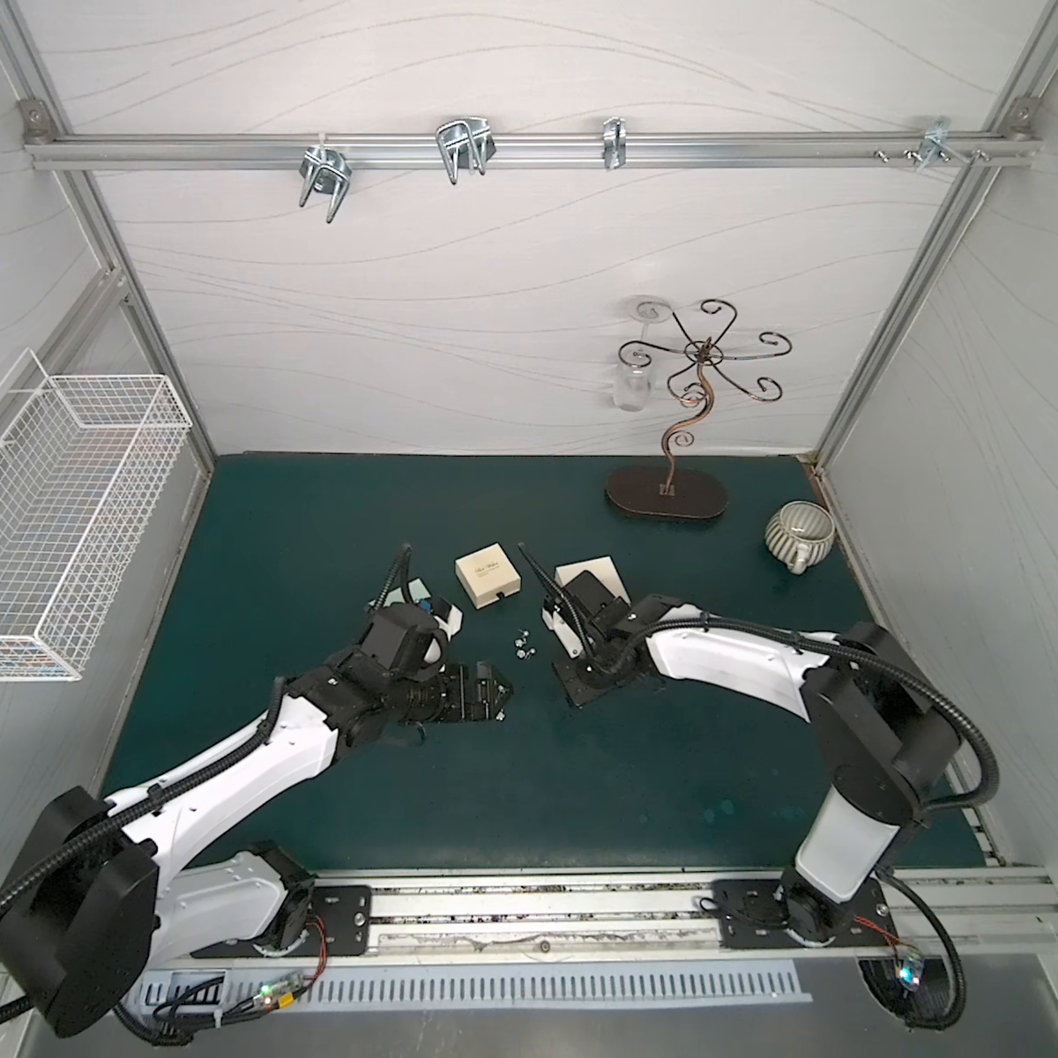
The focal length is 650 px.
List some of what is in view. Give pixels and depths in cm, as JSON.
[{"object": "white wire basket", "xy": [81, 472], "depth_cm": 77.2}, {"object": "black metal jewelry stand", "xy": [666, 491], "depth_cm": 116.9}, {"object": "grey ribbed ceramic ornament", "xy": [802, 532], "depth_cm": 111.0}, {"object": "clear glass on stand", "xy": [631, 385], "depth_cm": 106.1}]
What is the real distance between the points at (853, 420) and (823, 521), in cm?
23.4
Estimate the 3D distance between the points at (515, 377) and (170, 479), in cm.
63.2
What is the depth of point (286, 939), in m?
0.662
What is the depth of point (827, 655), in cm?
51.1
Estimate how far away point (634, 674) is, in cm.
68.4
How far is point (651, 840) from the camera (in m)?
0.824
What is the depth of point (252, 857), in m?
0.655
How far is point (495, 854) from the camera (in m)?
0.799
